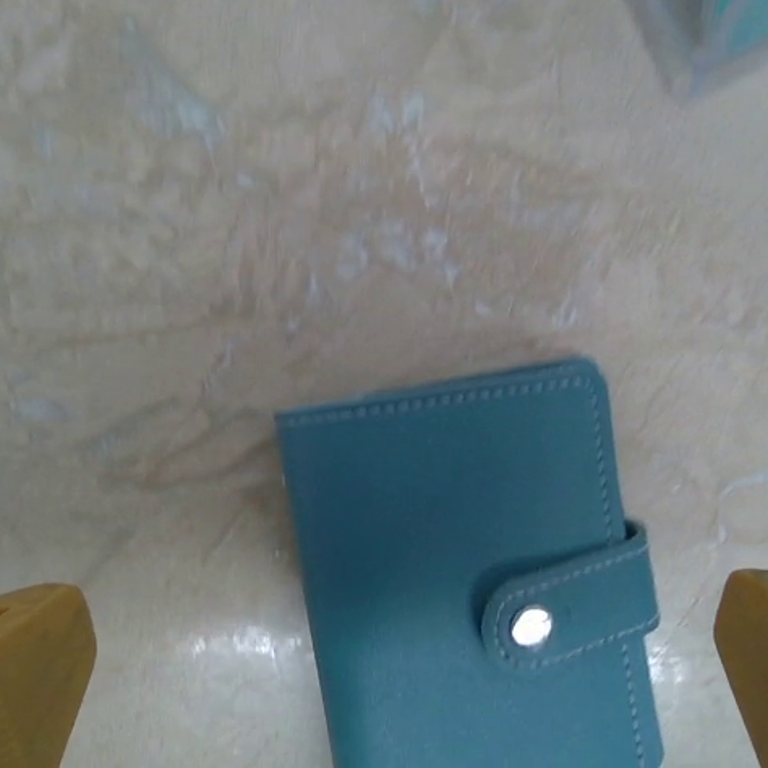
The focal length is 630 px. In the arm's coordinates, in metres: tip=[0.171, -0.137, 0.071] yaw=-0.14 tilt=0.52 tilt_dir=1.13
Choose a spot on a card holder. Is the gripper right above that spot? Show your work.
Card holder: at (448, 541)
Spot straight below the gripper: (364, 544)
Error right in the picture ≈ 0.017 m
Error up in the picture ≈ -0.001 m
Picture right, in the arm's axes = (cos(yaw), sin(yaw)) = (cos(-0.14), sin(-0.14)) = (0.990, -0.140)
Picture up, in the arm's axes = (-sin(yaw), cos(yaw)) = (0.140, 0.990)
Move = error right × picture right + error up × picture up = 0.017 × (0.990, -0.140) + (-0.001) × (0.140, 0.990) = (0.017, -0.003) m
Target = tip + move = (0.171, -0.137) + (0.017, -0.003) = (0.188, -0.140) m
Distance to move = √(0.017² + (-0.003)²) = 0.017 m
Lined up (within 0.02 m)? 0.017 < 0.02, so yes
